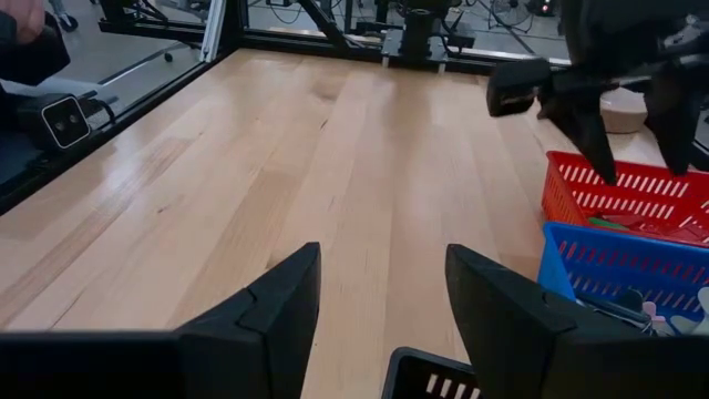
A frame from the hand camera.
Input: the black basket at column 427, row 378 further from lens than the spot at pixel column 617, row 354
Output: yep
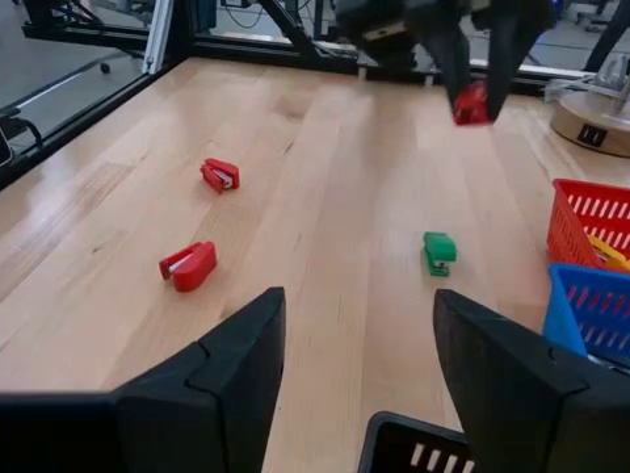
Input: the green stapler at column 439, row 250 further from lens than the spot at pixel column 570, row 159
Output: nope
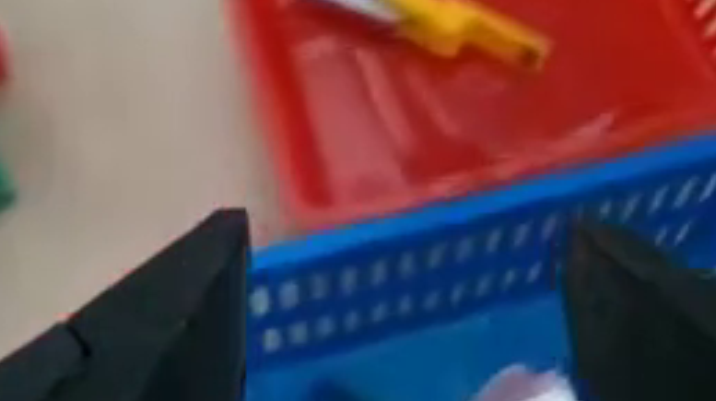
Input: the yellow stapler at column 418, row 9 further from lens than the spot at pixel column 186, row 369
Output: yep
